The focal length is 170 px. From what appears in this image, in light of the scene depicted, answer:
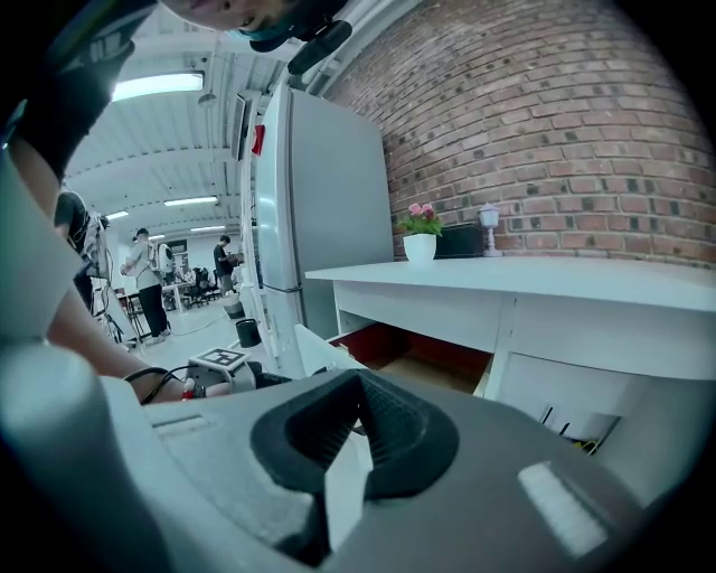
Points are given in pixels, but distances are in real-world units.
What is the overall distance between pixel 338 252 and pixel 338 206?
0.181 m

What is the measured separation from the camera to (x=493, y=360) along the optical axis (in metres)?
0.142

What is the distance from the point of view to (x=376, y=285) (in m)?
0.268

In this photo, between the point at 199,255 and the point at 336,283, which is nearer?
the point at 336,283

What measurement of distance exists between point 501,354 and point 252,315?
7.220 feet

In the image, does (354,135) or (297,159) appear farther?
(354,135)

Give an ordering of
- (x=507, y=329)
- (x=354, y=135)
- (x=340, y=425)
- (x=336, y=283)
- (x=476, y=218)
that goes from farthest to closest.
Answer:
1. (x=354, y=135)
2. (x=476, y=218)
3. (x=336, y=283)
4. (x=507, y=329)
5. (x=340, y=425)

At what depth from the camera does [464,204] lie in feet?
1.867

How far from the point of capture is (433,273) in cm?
12.6

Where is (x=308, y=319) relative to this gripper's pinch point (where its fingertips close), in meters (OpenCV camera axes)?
(-0.159, 0.053, 0.472)

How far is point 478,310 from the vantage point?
15.1 cm

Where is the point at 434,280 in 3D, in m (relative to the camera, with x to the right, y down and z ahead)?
(0.062, -0.007, 0.125)

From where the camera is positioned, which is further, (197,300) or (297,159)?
(197,300)

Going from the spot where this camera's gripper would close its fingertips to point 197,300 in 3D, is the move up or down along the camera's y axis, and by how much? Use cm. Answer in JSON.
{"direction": "down", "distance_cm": 29.4}

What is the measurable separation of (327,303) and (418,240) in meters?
0.385

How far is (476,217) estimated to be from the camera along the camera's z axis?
546 millimetres

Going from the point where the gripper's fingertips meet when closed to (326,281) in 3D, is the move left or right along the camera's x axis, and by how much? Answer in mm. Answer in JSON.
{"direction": "left", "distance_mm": 100}

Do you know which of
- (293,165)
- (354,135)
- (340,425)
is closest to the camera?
(340,425)

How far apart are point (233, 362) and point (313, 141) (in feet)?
2.425

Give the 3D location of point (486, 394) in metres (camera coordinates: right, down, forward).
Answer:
(0.149, 0.120, 0.147)

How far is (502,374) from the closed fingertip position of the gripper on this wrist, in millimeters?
170

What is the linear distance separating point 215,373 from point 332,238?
21.36 inches

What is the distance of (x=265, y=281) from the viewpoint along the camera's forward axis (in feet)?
2.613

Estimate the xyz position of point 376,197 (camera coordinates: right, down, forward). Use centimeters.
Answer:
(9.9, -43.4, 74.1)

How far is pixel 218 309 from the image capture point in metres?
3.467

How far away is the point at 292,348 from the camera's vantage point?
1.995 feet

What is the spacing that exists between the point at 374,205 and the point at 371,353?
63.9 centimetres
